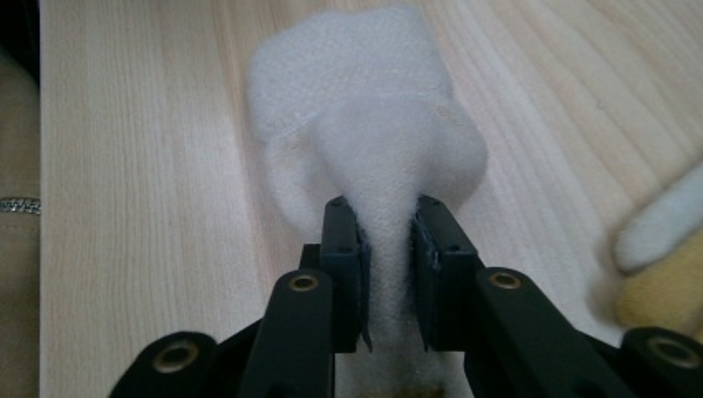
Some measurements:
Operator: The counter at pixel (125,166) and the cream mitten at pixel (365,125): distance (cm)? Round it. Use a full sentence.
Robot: Taking depth into account, the counter at pixel (125,166) and the cream mitten at pixel (365,125) are 11 cm apart.
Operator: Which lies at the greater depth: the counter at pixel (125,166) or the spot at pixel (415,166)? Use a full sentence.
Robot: When the counter at pixel (125,166) and the spot at pixel (415,166) are compared by camera distance, the farther is the counter at pixel (125,166).
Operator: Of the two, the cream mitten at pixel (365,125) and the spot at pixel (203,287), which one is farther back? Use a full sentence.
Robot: Of the pair the cream mitten at pixel (365,125) and the spot at pixel (203,287), the one farther out is the spot at pixel (203,287).
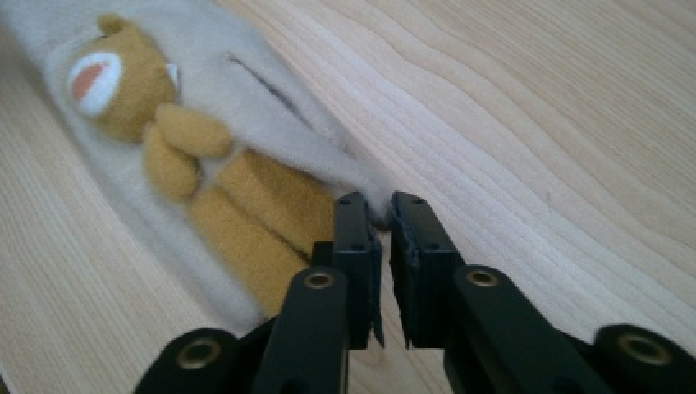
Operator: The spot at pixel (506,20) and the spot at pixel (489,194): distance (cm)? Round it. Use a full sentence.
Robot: Taking depth into account, the spot at pixel (506,20) and the spot at pixel (489,194) are 10 cm apart.
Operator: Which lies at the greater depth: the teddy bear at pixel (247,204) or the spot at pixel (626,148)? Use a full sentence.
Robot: When the teddy bear at pixel (247,204) and the spot at pixel (626,148) are compared by camera distance, the farther is the spot at pixel (626,148).
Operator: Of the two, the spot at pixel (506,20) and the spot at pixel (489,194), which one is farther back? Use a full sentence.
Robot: Of the pair the spot at pixel (506,20) and the spot at pixel (489,194), the one farther out is the spot at pixel (506,20).
